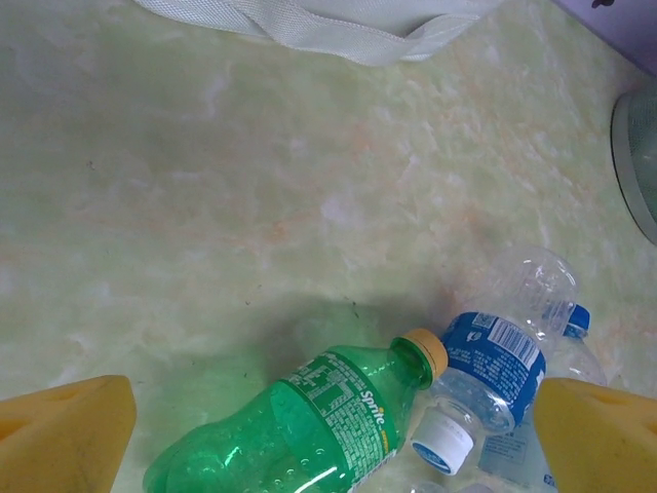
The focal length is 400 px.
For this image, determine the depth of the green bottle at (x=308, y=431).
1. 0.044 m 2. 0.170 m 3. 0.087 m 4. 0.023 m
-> 2.
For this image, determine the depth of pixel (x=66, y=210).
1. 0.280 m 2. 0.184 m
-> 2.
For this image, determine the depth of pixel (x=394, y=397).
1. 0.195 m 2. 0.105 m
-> 1.
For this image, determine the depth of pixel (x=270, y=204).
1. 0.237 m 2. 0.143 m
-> 1.
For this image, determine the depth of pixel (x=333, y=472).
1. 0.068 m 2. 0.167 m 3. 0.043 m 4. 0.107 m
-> 2.
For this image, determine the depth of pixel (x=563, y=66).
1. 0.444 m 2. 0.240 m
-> 1.
